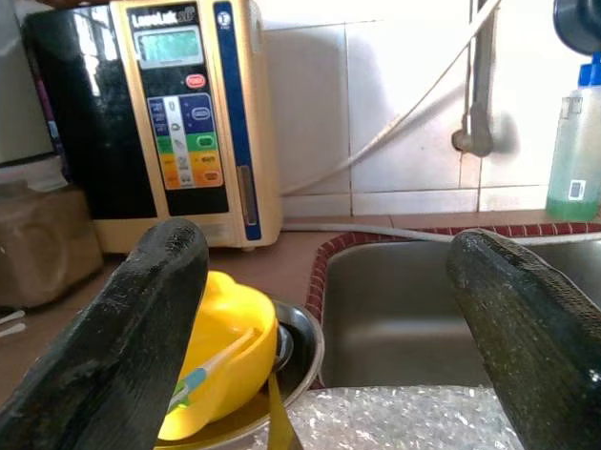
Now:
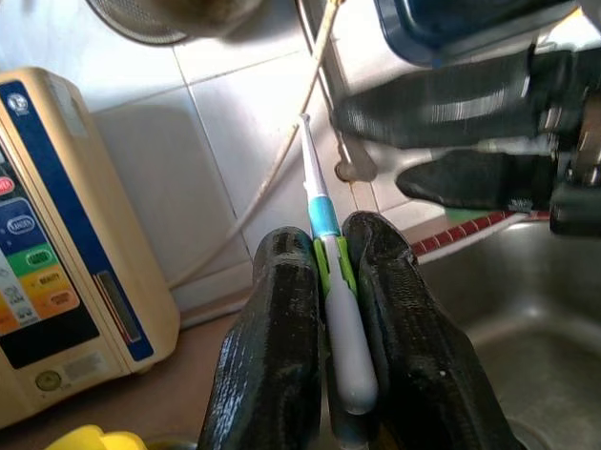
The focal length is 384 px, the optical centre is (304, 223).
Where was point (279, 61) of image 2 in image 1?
[436, 20]
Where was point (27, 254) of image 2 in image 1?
[199, 136]
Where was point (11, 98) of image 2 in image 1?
[221, 14]
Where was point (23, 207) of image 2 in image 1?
[205, 101]
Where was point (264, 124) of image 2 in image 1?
[402, 77]
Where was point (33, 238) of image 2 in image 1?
[206, 126]
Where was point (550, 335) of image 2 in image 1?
out of view
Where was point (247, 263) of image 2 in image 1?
[346, 195]
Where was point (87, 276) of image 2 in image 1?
[233, 165]
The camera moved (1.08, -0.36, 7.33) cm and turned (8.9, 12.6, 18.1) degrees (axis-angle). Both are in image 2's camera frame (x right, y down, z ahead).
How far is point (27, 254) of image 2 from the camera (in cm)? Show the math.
In image 1: (199, 136)
Lens distortion: small
Without the rotation = (199, 136) rotated by (-8.9, -12.6, -18.1) degrees = (90, 244)
Parallax in x = 90 - 27 = 63 px
Pixels from centre = 90 - 304 = -214 px
Depth = (focal length * move right - pixels from centre * move ahead) / parallax = (384 * 1.08 - (-214) * 7.33) / 63 = (414.72 - (-1568.62)) / 63 = 1983.34 / 63 = 31.5 cm
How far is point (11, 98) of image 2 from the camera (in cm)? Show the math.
In image 1: (221, 14)
Lens distortion: small
Without the rotation = (221, 14) rotated by (-8.9, -12.6, -18.1) degrees = (81, 119)
Parallax in x = 81 - 11 = 70 px
Pixels from centre = 81 - 304 = -223 px
Depth = (focal length * move right - pixels from centre * move ahead) / parallax = (384 * 1.08 - (-223) * 7.33) / 70 = (414.72 - (-1634.59)) / 70 = 2049.31 / 70 = 29.3 cm
